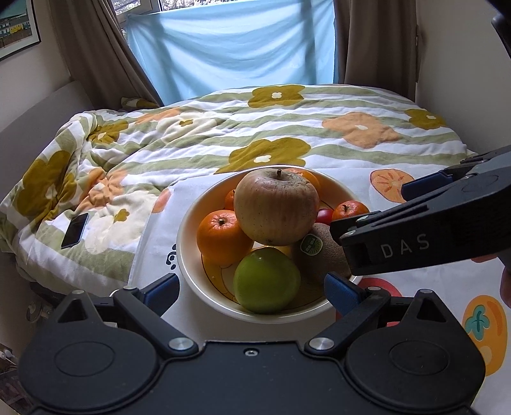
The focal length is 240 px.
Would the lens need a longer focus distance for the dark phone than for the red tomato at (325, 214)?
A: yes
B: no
A: yes
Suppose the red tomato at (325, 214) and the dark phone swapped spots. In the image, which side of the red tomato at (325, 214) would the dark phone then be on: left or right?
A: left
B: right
B: right
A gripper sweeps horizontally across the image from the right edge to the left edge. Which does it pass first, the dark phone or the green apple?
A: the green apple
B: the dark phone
A: the green apple
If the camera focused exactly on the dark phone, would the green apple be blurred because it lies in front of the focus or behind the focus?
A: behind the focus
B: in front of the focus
B: in front of the focus
